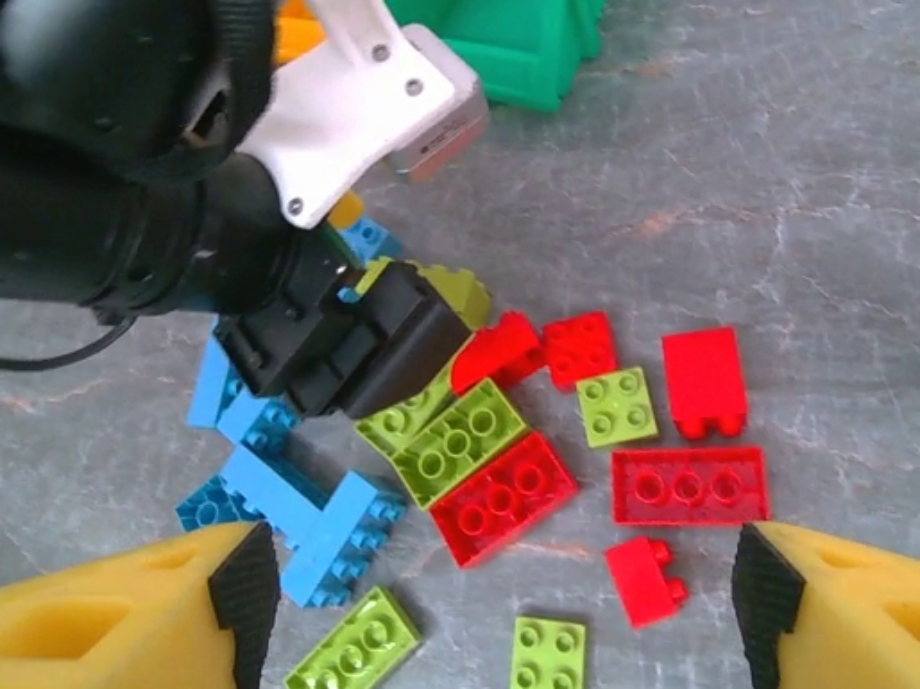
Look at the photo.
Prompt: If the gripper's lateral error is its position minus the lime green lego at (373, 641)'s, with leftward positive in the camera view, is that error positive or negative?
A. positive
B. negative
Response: B

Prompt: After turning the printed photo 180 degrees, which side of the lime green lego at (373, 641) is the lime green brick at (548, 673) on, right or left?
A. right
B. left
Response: B

